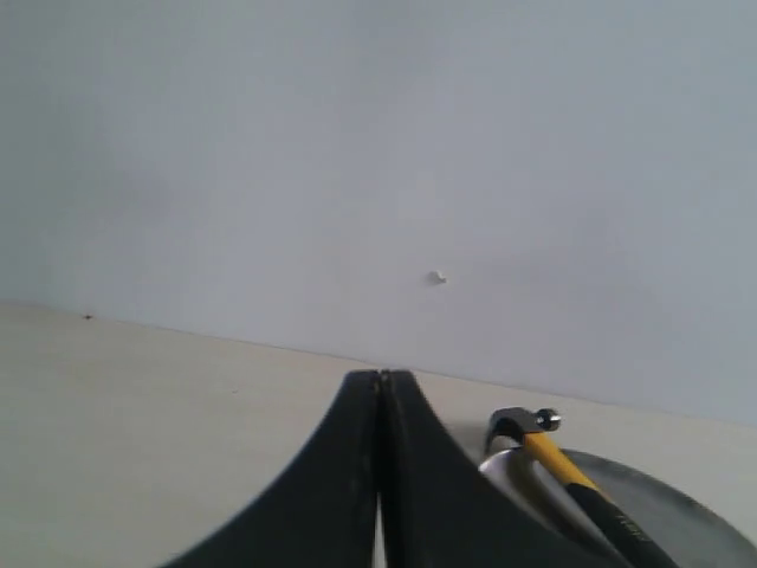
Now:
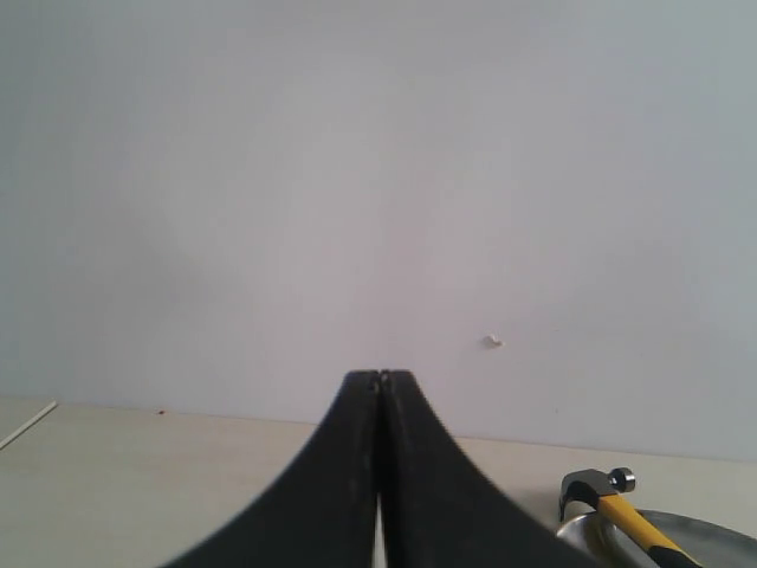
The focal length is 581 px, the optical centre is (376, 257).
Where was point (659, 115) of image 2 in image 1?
[635, 61]
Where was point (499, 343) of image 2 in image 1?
[444, 280]
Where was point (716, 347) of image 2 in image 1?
[652, 301]
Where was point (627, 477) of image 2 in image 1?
[552, 417]
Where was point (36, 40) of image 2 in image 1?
out of view
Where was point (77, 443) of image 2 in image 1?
out of view
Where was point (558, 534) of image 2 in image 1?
[482, 467]
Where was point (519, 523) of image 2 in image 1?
on the gripper
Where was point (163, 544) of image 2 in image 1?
[81, 455]
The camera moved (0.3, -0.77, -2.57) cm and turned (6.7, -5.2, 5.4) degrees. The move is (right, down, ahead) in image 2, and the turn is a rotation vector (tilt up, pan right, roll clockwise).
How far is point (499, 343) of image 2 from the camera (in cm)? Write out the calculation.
In image 1: (444, 280)
Lens distortion: small
Corrected for the turn = (444, 280) rotated by (-6.7, 5.2, -5.4) degrees = (504, 340)
Parallax in x = 504 - 499 = 5 px, too small to triangulate
Estimated depth ≈ 70.0 cm
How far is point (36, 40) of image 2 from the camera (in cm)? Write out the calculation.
In image 1: out of view, so can't triangulate
Estimated depth ≈ 62.8 cm
